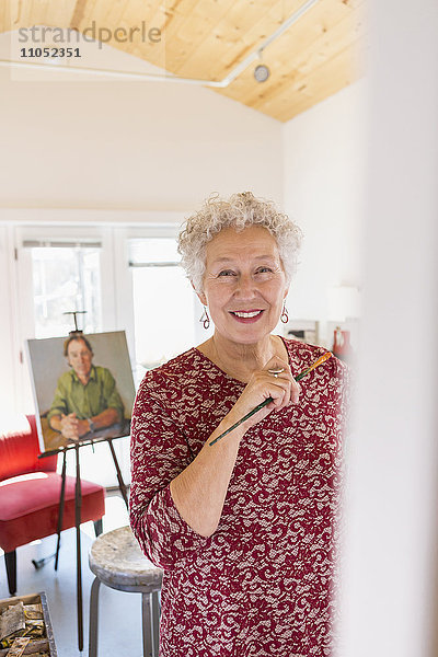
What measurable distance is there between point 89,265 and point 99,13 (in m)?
1.80

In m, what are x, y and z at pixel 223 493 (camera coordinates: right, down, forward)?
(0.01, 0.30, 1.00)

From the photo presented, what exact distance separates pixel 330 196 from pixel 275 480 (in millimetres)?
3206

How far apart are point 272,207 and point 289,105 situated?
3484mm

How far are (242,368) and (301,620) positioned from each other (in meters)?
0.54

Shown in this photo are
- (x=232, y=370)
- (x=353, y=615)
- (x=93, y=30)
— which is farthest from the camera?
(x=93, y=30)

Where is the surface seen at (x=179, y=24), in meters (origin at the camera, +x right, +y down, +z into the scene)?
(-0.26, -1.98, 3.54)

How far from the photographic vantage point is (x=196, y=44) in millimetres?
3695

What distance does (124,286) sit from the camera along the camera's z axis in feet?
14.8

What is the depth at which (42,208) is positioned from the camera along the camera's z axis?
407cm

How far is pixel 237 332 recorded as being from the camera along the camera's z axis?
1.19 meters

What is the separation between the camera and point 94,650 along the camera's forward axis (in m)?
2.00

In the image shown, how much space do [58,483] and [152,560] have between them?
2464 mm

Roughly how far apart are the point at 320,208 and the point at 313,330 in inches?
37.5

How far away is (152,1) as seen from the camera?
3338mm

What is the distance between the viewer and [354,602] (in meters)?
0.20

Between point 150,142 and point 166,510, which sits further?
point 150,142

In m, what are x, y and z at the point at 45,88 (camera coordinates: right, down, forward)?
(-1.30, -1.81, 4.07)

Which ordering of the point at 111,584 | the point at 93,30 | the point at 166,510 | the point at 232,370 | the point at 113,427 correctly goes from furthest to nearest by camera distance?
the point at 93,30 > the point at 113,427 > the point at 111,584 > the point at 232,370 > the point at 166,510

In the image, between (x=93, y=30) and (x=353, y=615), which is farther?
(x=93, y=30)

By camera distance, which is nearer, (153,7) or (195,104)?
(153,7)

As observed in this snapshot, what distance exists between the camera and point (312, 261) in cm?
436

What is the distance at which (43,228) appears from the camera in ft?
13.8
